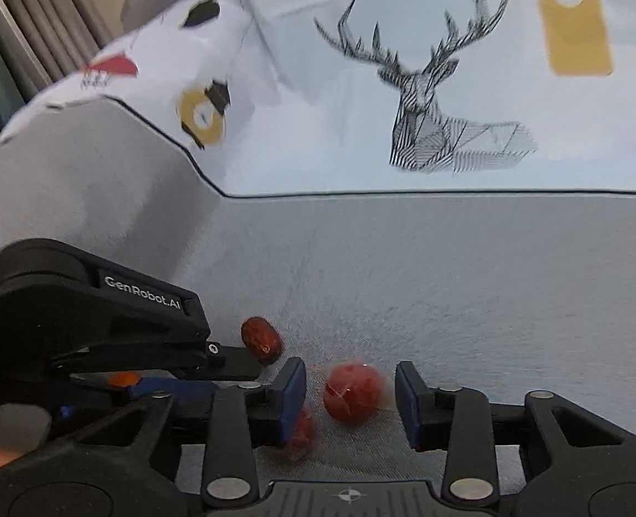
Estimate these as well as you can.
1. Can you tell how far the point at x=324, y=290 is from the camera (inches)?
About 10.8 in.
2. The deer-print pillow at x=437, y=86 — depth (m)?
Maybe 0.341 m.
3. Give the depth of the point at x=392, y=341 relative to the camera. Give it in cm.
The depth is 23.1 cm.
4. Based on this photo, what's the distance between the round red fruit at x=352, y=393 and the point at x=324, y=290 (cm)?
Close to 9.4 cm.
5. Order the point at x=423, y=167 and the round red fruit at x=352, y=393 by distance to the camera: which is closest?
It looks like the round red fruit at x=352, y=393 is nearer.
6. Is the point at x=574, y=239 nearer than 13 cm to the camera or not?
No.
